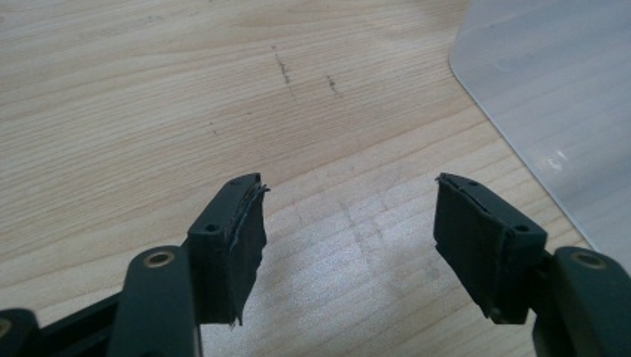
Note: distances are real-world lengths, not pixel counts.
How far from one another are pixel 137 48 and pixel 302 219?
14.2 cm

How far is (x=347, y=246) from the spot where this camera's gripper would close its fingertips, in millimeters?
32

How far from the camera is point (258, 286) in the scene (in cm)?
12.5

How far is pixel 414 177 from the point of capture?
0.469 ft

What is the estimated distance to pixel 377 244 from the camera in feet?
0.427

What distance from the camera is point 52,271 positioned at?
0.424 feet

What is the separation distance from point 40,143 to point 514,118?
0.231 metres

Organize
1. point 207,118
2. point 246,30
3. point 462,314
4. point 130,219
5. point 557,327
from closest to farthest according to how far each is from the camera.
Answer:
1. point 557,327
2. point 462,314
3. point 130,219
4. point 207,118
5. point 246,30

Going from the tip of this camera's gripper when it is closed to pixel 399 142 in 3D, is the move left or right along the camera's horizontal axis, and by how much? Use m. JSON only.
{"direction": "right", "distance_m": 0.029}

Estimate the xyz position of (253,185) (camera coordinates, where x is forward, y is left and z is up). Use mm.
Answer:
(92, 18, -2)

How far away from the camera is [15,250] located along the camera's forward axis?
0.438 feet

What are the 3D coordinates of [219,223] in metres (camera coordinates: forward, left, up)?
(0.071, 0.021, -0.010)

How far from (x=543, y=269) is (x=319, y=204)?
85 mm

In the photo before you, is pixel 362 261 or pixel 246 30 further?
pixel 246 30

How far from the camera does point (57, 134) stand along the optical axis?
0.159 meters

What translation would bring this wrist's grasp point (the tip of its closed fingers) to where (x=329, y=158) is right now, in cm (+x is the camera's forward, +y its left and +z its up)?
(3.7, 0.4, 1.1)

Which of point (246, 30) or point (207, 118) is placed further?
point (246, 30)

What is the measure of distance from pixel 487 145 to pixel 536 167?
2.2 cm

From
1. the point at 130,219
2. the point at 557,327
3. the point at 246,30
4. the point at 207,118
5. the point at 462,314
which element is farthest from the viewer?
the point at 246,30

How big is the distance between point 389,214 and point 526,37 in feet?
0.443

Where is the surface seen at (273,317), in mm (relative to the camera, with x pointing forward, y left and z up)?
(119, 16, -52)

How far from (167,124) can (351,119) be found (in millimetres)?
91

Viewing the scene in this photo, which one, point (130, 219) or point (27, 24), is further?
point (27, 24)

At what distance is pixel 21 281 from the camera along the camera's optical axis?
128 millimetres

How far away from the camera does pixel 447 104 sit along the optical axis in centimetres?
16.0

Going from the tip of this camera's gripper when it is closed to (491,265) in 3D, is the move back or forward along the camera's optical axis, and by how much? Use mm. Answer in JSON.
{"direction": "back", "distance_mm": 38}

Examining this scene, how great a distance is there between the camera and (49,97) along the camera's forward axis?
0.556 feet
